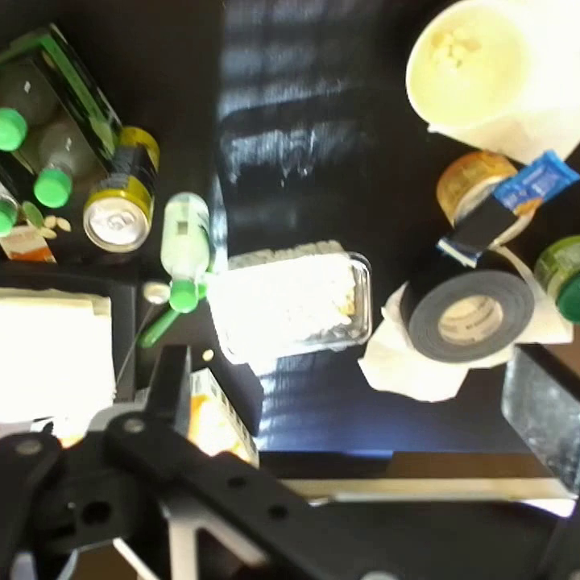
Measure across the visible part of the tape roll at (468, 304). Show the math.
Physical size ≈ 15.9 cm
Opposite edges: (399, 305), (534, 309)
Apparent size = sqrt((534 - 399)^2 + (309 - 305)^2) = 135 px
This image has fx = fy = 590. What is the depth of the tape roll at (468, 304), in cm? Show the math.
Distance = focal length * physical size / apparent size = 590 * 15.9 / 135 = 69.5 cm
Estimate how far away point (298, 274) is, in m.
0.702
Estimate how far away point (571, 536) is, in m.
0.077
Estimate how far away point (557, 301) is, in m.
0.696
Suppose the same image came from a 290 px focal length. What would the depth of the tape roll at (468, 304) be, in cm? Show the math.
Distance = focal length * physical size / apparent size = 290 * 15.9 / 135 = 34.2 cm
